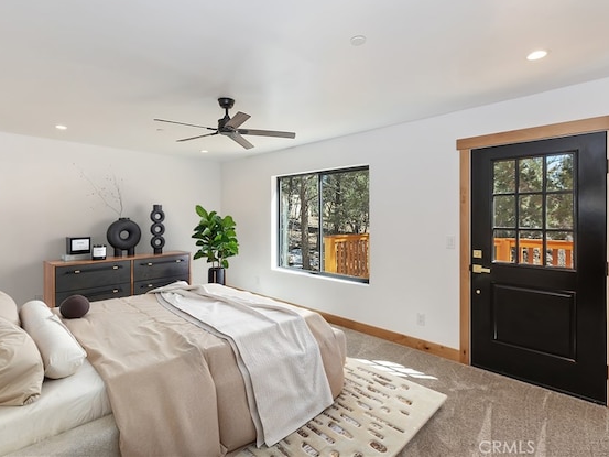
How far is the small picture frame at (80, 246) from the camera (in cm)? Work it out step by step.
Edges: (66, 245), (91, 245)
Actual size ≈ 32.6 cm
Size in the image = 91 - 66 = 25 px
Focal length ≈ 330 px
Distance from the camera = focal length × actual size / size in the image = 330 × 32.6 / 25 = 430.3 cm
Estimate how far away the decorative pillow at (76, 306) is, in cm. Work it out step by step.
Edges: (59, 306), (90, 306)
Actual size ≈ 22.2 cm
Size in the image = 90 - 59 = 31 px
Distance from the camera = focal length × actual size / size in the image = 330 × 22.2 / 31 = 236.3 cm
